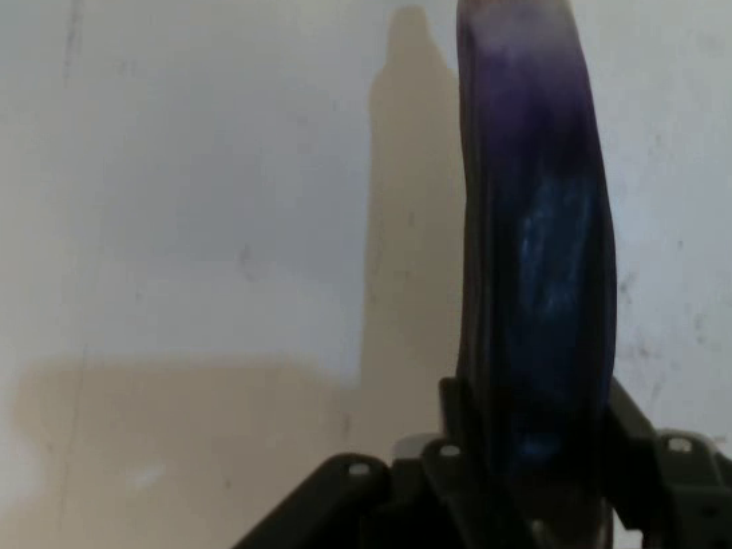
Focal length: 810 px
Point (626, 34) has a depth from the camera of 27.2cm.
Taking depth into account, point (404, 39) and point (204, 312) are 11.4cm apart.
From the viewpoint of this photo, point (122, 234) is 27.1cm away.
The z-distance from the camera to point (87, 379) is 26.9cm.
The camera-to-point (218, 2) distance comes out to 27.4cm.
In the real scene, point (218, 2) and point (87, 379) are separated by 13.3cm, point to point.
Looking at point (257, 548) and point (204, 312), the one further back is point (204, 312).
